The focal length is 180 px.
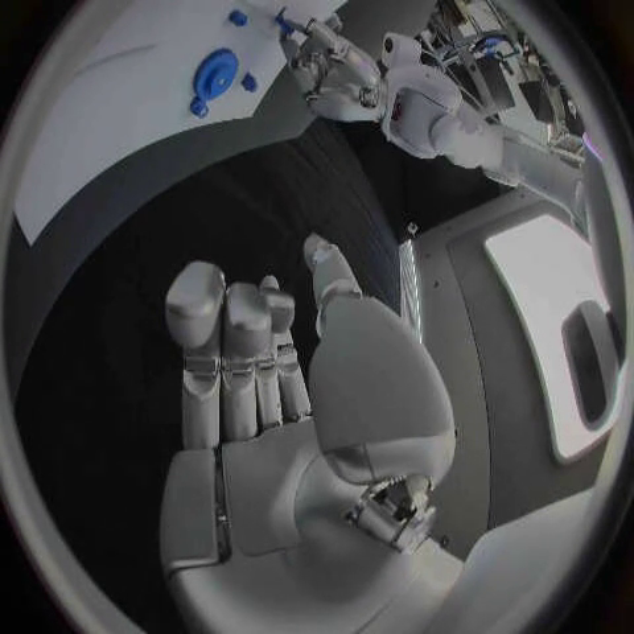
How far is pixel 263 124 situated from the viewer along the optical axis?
0.333 meters

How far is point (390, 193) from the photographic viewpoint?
7.814 ft

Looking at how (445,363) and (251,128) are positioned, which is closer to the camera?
(251,128)

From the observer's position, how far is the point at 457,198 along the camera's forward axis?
6.028 feet

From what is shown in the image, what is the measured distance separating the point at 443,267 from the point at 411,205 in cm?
104.4

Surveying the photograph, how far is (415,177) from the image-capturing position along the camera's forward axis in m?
2.041

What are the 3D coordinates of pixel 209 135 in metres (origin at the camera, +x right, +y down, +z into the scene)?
(-0.182, -0.256, 0.220)

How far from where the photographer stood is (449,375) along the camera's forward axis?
1.211 meters

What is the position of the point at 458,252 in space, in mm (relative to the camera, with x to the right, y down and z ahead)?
(1777, -623, 1682)

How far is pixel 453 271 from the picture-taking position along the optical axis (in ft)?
5.386

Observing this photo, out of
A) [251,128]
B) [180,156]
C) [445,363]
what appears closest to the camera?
[180,156]

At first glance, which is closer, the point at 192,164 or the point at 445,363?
the point at 192,164

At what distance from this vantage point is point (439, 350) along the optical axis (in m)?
1.394

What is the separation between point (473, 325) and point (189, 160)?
195.9 cm

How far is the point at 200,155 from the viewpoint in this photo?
0.243 metres

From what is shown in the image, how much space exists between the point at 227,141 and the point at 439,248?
256.3cm

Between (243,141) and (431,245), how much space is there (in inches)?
103.46

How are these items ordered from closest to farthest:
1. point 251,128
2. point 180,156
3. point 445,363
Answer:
point 180,156
point 251,128
point 445,363

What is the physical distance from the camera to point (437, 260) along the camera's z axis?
190.4 centimetres

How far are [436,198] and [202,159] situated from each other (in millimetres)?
2930

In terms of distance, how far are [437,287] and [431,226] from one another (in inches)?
44.39

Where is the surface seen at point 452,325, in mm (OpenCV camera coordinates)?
(1333, 66, 1394)
